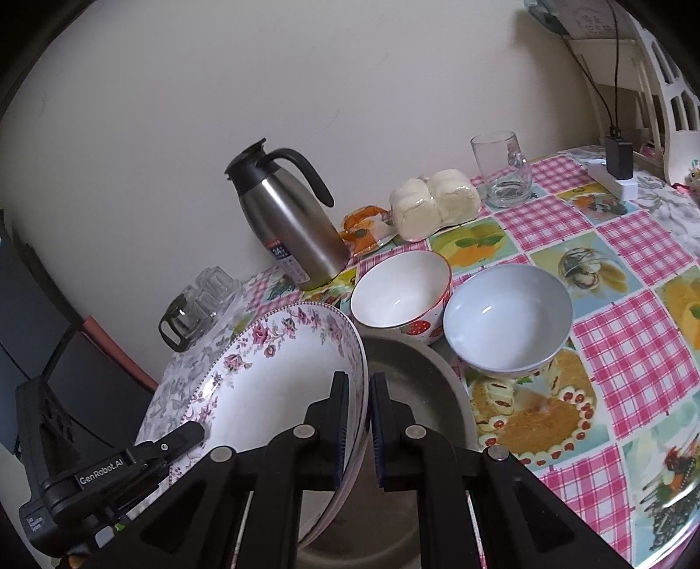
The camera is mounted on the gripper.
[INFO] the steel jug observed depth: 16.2 inches
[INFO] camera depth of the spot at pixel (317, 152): 20.1 inches
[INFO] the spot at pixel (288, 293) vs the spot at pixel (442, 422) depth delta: 14.6 inches
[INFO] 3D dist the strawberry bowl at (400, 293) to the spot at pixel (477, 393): 6.1 inches
